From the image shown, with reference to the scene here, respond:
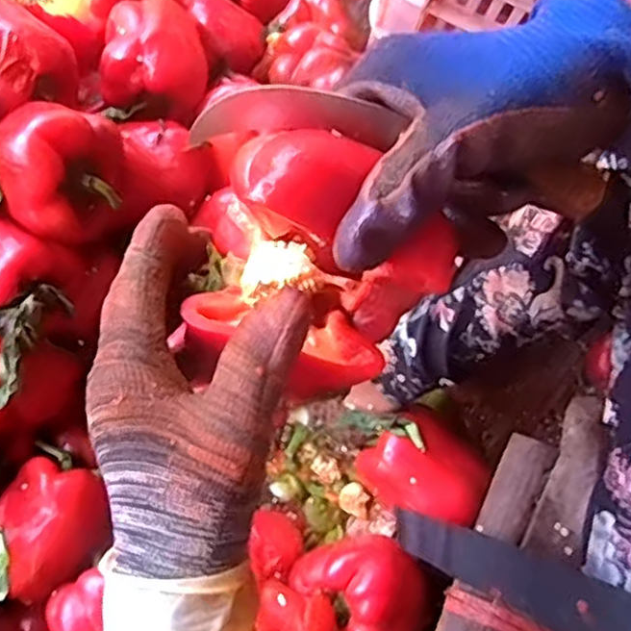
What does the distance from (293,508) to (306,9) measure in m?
0.46

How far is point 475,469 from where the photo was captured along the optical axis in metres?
0.57

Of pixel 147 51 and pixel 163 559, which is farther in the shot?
pixel 147 51

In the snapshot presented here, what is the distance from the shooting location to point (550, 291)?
44.2 centimetres

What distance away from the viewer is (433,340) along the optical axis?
0.53 m

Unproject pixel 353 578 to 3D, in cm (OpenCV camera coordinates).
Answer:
(2.7, 19.8, 54.2)

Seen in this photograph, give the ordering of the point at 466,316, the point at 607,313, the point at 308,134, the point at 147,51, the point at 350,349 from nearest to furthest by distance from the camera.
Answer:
the point at 308,134 < the point at 350,349 < the point at 607,313 < the point at 466,316 < the point at 147,51

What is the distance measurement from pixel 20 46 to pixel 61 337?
221mm

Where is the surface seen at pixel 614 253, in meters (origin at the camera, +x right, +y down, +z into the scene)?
(0.162, -0.035, 0.408)

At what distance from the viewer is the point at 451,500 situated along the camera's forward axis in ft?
1.82

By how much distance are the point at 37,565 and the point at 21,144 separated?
30.2 centimetres

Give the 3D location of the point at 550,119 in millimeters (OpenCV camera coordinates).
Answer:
(82, -70, 260)

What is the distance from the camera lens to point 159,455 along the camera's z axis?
23.7 cm

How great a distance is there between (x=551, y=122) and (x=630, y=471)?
214 mm

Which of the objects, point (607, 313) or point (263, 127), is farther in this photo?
point (607, 313)

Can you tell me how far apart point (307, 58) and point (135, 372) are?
0.42m

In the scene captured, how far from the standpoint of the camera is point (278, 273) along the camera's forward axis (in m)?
0.29

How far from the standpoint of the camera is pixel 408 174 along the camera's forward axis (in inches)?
9.98

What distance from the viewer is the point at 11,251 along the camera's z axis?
456 millimetres

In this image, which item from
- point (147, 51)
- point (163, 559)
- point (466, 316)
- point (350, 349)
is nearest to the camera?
point (163, 559)

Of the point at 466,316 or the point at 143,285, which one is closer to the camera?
the point at 143,285

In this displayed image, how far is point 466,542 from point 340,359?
23.2 cm

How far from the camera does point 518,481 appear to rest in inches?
18.48
